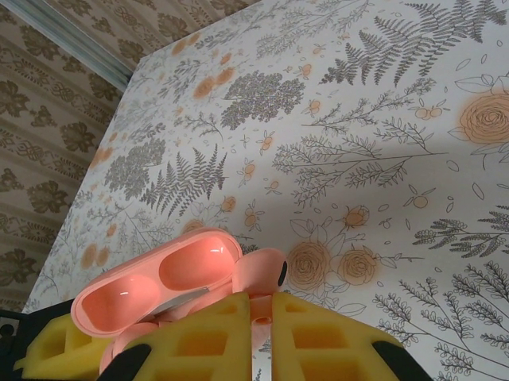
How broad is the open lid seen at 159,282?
21 mm
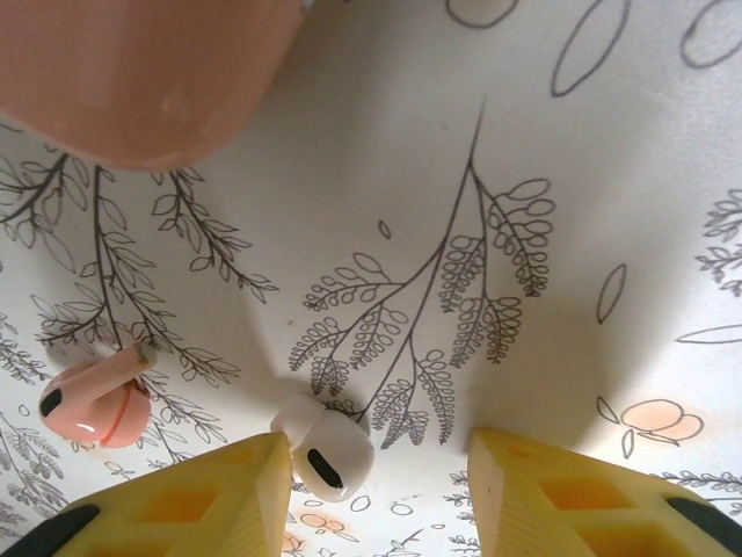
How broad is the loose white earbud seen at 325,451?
15 mm
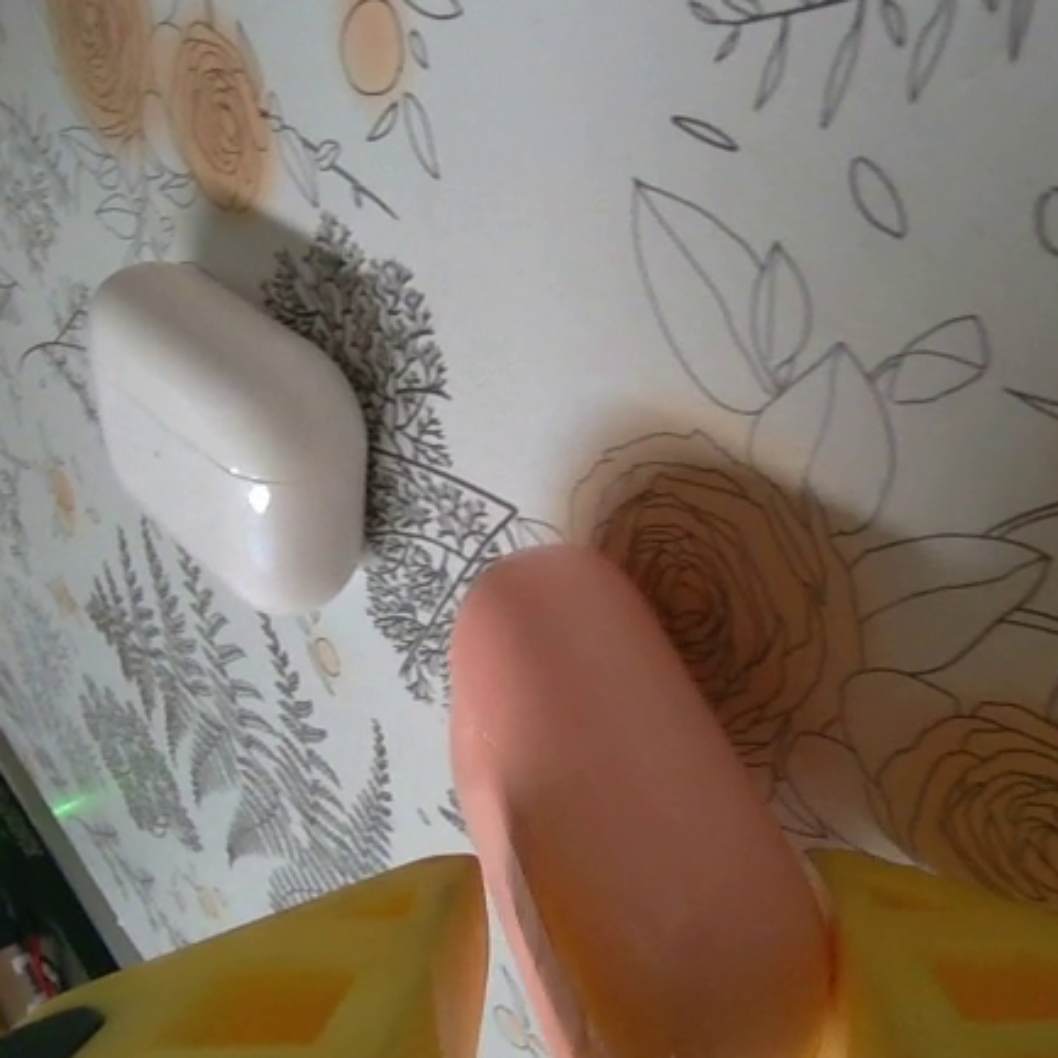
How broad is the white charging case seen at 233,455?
58 mm
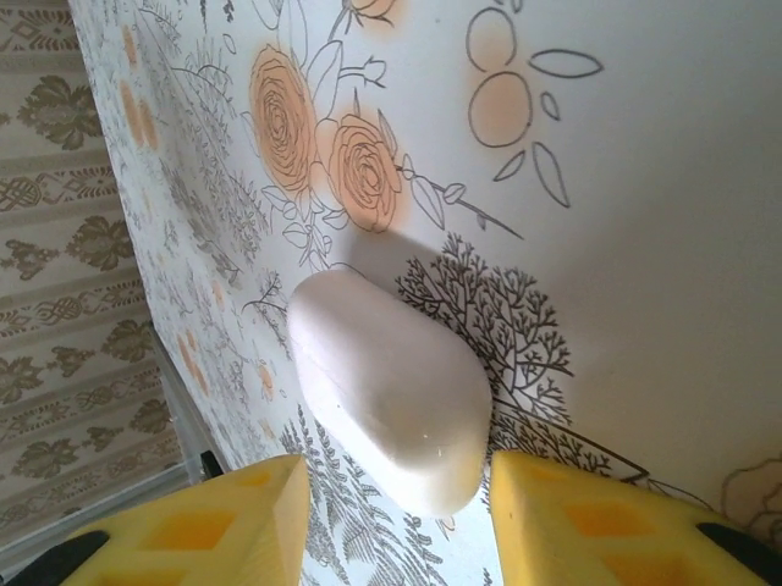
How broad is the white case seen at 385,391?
60 mm
